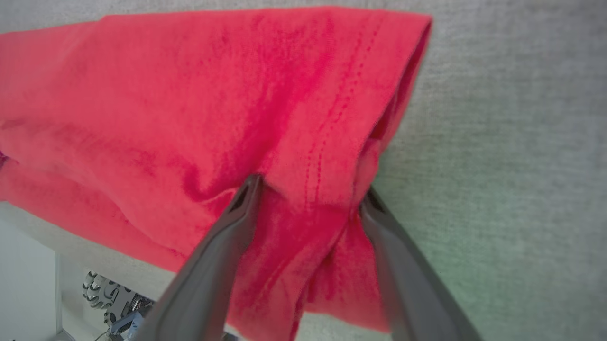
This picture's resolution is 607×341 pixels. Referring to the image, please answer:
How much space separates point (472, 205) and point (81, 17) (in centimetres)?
23.5

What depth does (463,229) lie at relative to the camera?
3.11 inches

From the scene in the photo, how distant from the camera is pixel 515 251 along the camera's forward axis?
73 mm

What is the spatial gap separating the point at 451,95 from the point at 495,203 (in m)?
0.04

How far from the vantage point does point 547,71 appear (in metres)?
0.06

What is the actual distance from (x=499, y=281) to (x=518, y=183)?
3.4 cm

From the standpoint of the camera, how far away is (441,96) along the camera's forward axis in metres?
0.08

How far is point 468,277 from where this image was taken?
8.0 cm

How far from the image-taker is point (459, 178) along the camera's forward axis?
7.8 centimetres

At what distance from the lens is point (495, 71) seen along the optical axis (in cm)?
6.8

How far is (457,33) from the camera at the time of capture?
0.07m

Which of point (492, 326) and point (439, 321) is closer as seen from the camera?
point (439, 321)

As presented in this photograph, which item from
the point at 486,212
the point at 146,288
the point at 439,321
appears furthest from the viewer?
the point at 146,288

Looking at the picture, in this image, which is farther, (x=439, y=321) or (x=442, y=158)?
(x=442, y=158)

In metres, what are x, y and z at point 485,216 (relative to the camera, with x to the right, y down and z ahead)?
(0.061, 0.016, 0.076)

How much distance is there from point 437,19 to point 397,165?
4.9cm

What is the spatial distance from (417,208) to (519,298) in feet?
0.14

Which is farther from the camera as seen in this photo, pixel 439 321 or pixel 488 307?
pixel 488 307

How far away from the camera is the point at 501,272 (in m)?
0.08

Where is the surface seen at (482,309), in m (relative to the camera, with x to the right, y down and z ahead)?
(0.065, 0.051, 0.080)

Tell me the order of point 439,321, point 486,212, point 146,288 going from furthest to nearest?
point 146,288 > point 486,212 > point 439,321

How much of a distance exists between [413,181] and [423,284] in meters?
0.04

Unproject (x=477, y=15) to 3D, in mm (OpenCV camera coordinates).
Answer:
(53, -47, 68)
